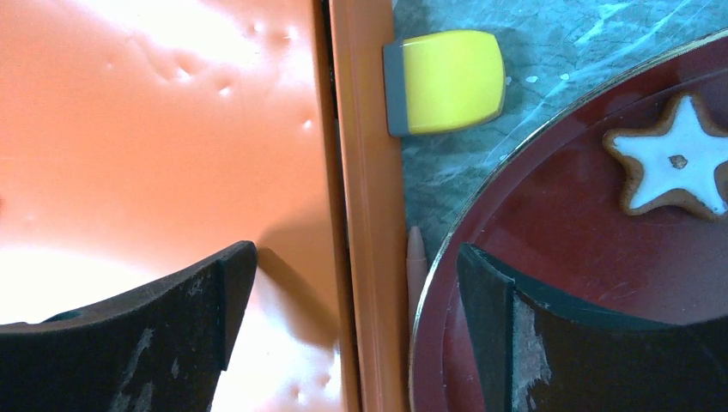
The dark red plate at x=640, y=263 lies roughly 120 millimetres from the fingertips.
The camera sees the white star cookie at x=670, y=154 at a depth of 138 millimetres.
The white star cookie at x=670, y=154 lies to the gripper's right.
